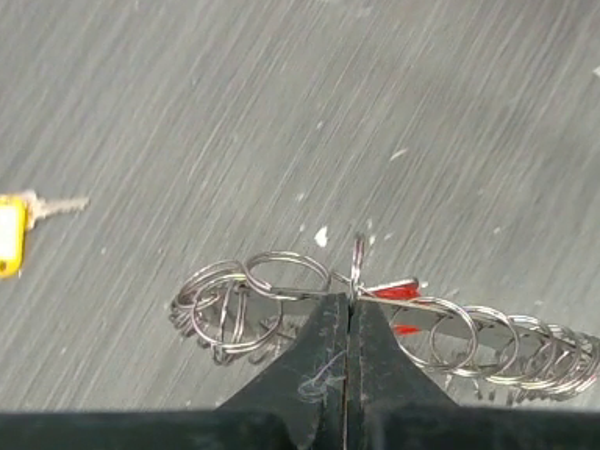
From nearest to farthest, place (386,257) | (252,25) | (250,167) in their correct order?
(386,257) → (250,167) → (252,25)

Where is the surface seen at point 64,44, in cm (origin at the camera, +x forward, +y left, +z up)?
(41.6, 15.3, 11.8)

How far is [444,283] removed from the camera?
1.065 feet

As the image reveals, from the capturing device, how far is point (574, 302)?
0.31 metres

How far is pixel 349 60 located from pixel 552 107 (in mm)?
122

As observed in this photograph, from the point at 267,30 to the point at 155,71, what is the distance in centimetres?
7.5

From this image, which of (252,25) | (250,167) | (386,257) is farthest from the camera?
(252,25)

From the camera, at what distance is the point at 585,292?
12.10 inches

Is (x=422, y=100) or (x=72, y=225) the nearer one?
(x=422, y=100)

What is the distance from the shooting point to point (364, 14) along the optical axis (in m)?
0.38

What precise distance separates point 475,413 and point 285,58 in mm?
362

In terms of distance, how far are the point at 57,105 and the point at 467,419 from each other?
41.4 centimetres

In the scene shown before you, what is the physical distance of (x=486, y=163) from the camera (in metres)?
0.34

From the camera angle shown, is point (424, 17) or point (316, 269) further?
point (424, 17)

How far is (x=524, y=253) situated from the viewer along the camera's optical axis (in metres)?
0.32

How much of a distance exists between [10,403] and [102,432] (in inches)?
14.63

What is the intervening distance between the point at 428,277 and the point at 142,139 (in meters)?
0.19

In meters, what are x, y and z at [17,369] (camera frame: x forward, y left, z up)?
(0.365, 0.162, -0.084)

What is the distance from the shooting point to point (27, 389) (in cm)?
36.1

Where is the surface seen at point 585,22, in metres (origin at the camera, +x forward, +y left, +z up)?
(0.344, -0.166, 0.118)

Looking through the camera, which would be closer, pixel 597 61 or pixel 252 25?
pixel 597 61

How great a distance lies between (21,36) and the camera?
424 mm

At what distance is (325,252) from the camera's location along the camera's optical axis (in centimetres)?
34.3
